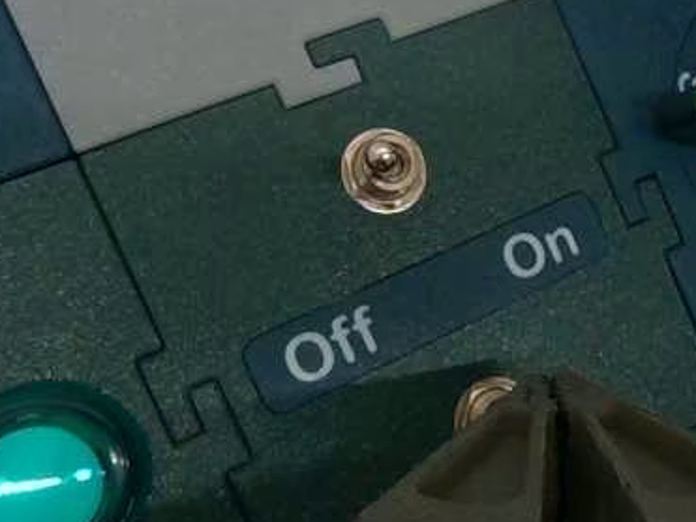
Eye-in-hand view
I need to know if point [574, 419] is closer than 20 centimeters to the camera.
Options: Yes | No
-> Yes
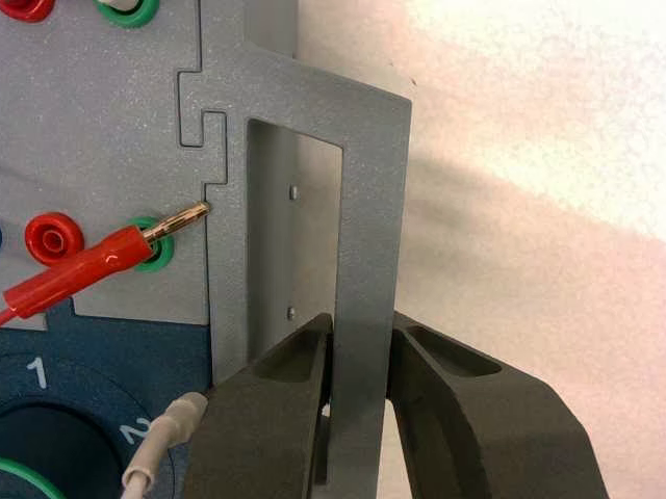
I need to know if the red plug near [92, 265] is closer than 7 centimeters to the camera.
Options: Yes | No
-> No
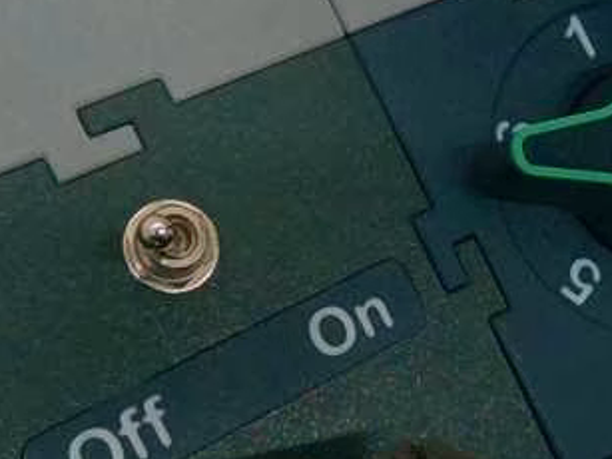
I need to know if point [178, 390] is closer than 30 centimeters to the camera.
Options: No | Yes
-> Yes
